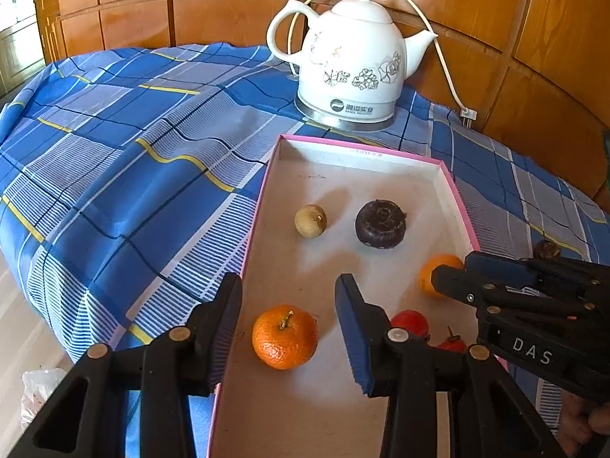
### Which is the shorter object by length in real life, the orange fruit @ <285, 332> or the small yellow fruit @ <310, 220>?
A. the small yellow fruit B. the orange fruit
A

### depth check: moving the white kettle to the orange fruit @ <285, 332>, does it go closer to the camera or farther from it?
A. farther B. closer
B

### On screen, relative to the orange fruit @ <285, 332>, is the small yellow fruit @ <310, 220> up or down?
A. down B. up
B

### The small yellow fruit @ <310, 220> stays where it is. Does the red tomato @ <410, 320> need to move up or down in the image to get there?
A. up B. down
A

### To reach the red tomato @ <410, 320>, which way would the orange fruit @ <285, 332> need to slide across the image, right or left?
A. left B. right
B

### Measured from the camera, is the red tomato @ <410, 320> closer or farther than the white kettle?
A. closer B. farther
A

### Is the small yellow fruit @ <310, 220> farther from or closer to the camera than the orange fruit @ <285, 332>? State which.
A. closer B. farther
B

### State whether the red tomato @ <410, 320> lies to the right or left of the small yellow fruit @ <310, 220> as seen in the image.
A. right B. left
A

